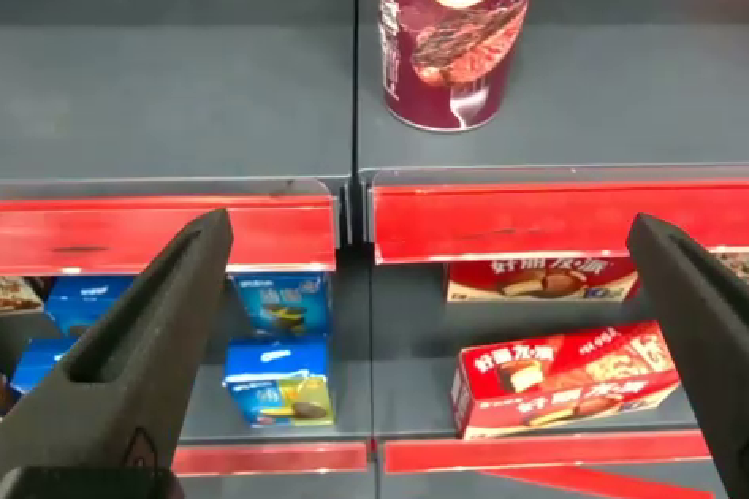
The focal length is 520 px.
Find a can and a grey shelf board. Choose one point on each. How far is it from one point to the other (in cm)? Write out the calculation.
Can: pixel (453, 0), depth ~ 21.2 cm
Grey shelf board: pixel (119, 70), depth ~ 30.3 cm
Gap in the image plane ~ 18.7 cm
Depth gap = 30.3 - 21.2 = 9.1 cm
Straight-line distance = sqrt(gap in the image plane**2 + depth gap**2) = sqrt(18.7**2 + 9.1**2) = 20.8 cm
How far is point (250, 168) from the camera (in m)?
0.257
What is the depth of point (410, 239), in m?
0.258
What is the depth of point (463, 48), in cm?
23.0
